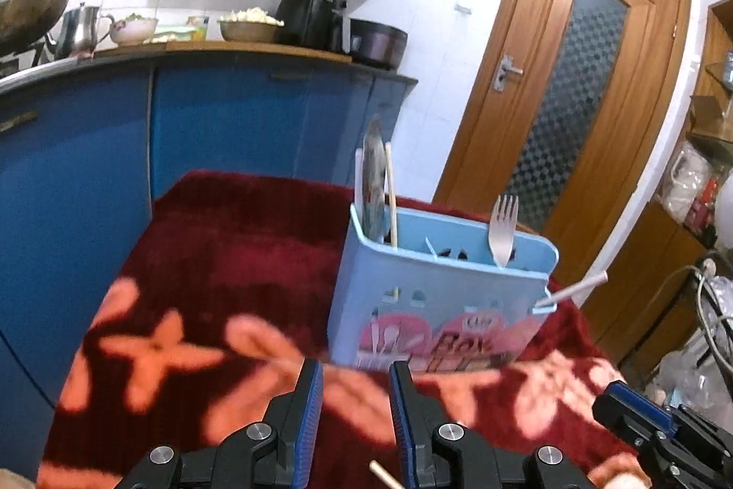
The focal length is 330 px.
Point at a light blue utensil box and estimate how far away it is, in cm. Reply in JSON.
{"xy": [405, 303], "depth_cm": 21.1}
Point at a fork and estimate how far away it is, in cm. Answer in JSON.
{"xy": [505, 212], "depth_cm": 24.7}
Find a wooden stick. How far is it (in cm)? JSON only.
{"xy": [376, 468], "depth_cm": 18.3}
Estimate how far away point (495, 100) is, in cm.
117.9
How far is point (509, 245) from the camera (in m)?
0.26
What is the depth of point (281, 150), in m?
0.80
